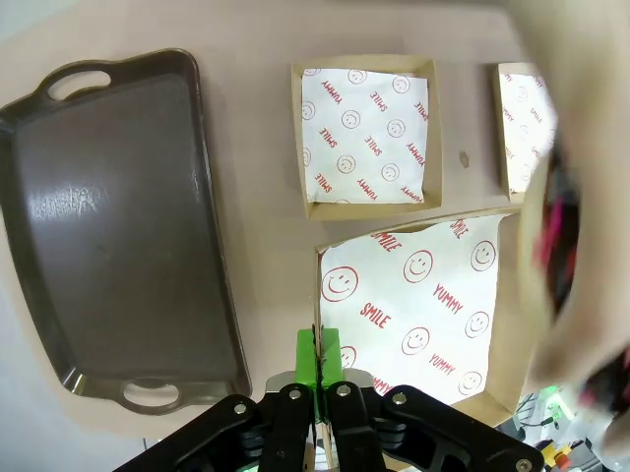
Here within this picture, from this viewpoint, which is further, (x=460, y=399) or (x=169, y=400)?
(x=169, y=400)

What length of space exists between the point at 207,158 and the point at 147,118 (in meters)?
0.078

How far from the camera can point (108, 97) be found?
0.307 metres

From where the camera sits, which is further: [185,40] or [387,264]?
[185,40]

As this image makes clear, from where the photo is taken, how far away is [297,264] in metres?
0.367

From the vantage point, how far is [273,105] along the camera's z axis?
32.2 cm

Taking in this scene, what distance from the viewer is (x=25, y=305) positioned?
1.224ft

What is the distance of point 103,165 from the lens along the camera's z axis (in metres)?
0.326

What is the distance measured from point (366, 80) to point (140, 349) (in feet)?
1.305

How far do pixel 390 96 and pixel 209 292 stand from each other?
0.899 feet

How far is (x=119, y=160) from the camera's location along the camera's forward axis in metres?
0.326

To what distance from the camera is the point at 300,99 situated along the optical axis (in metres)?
0.318

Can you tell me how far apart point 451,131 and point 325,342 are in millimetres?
286

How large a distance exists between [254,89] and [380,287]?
0.248 metres

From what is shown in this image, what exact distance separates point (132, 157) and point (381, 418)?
1.109ft

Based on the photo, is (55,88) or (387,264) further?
(55,88)

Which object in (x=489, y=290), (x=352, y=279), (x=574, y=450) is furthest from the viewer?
(x=574, y=450)

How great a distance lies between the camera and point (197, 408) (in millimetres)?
418

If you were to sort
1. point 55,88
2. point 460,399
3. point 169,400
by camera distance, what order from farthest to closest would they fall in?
point 169,400 → point 55,88 → point 460,399

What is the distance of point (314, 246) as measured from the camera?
362mm

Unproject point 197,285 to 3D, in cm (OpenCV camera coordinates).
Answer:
(-12.6, 4.8, 36.6)

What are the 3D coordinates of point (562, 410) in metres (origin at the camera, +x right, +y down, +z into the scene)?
(0.549, 0.377, 0.588)

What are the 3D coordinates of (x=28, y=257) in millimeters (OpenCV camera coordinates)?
(-361, 21, 346)
